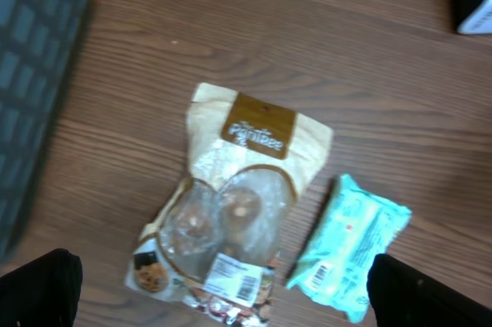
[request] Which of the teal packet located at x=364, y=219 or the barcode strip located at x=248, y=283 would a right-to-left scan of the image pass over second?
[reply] The barcode strip
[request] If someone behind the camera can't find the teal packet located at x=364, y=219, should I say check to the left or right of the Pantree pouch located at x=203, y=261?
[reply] Right
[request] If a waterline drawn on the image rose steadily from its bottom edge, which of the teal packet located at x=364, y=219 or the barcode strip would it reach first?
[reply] The barcode strip
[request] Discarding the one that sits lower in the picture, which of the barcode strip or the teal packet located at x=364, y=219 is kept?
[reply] The teal packet
